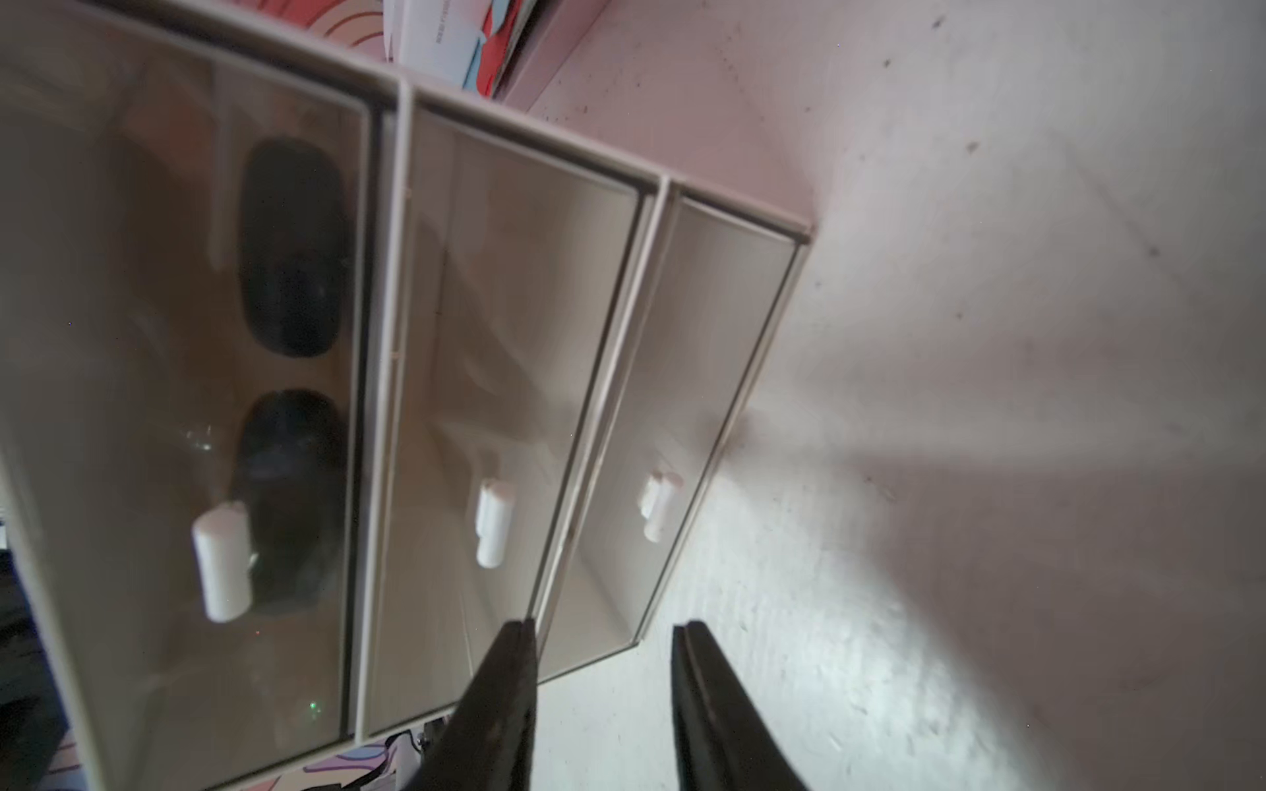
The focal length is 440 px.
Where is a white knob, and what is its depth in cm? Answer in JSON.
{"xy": [221, 528], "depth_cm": 7.6}
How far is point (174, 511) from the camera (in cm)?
7.5
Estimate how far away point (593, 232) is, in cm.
8.7
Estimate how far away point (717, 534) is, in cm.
14.3
